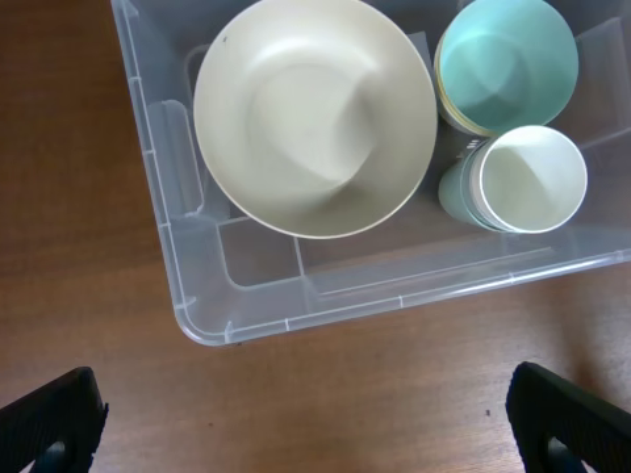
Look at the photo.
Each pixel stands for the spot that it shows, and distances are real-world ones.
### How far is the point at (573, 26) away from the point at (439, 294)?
28.2 cm

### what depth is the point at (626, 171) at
36.3 cm

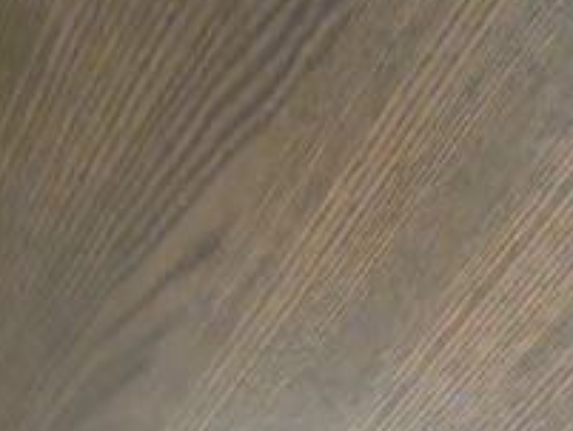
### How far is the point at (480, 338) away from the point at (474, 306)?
1.1 cm

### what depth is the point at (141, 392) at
30.7 cm

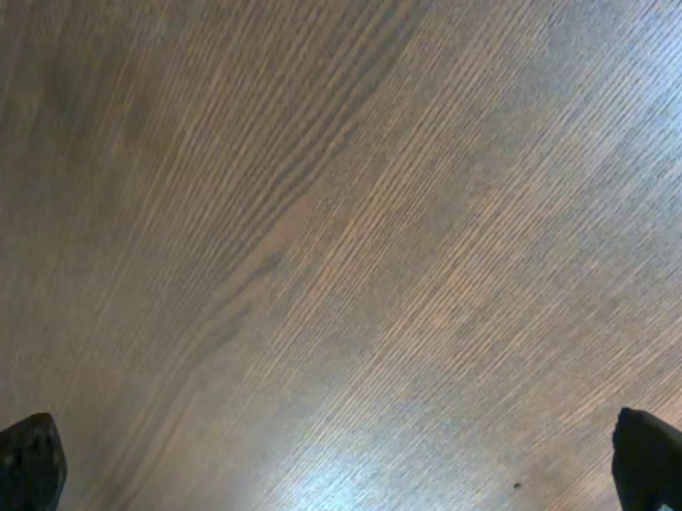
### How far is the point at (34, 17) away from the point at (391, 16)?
15.5 cm

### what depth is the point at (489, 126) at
23.8 cm

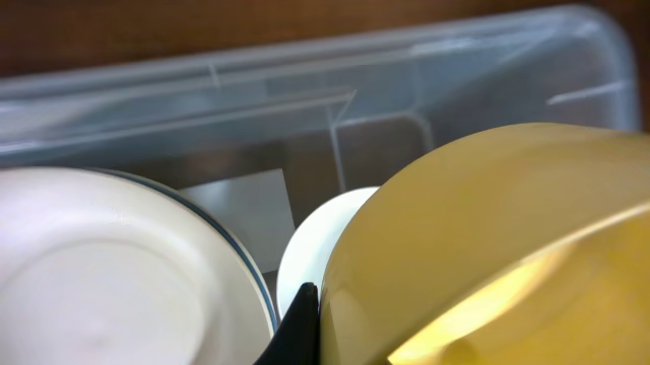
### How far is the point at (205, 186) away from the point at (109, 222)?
6.2 cm

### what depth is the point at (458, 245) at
5.7 cm

